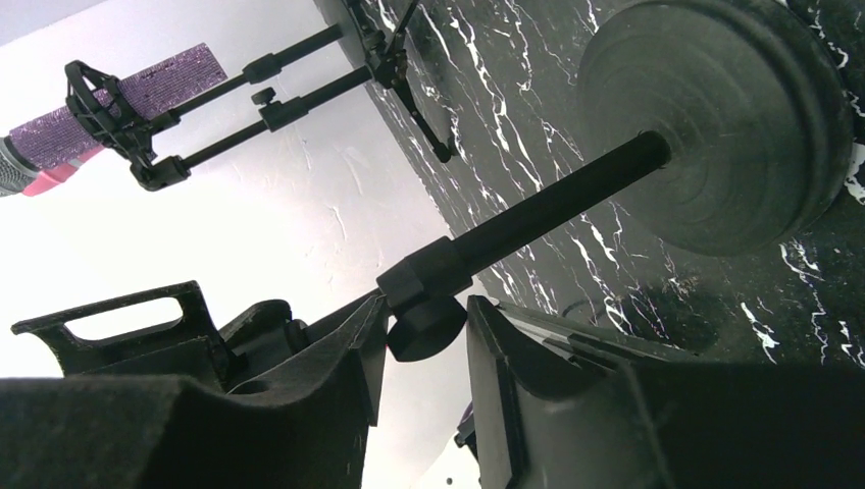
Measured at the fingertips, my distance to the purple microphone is 42.4 cm.
